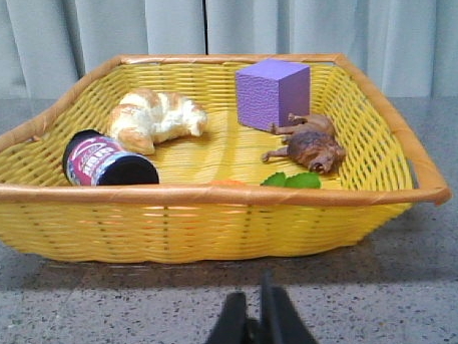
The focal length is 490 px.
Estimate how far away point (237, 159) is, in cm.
47.7
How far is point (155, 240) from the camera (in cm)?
28.2
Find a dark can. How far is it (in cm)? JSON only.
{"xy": [94, 159], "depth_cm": 35.3}
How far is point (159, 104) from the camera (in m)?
0.498
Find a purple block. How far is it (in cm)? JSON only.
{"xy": [273, 88], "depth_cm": 50.5}
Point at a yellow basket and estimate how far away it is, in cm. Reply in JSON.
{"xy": [9, 187], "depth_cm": 25.6}
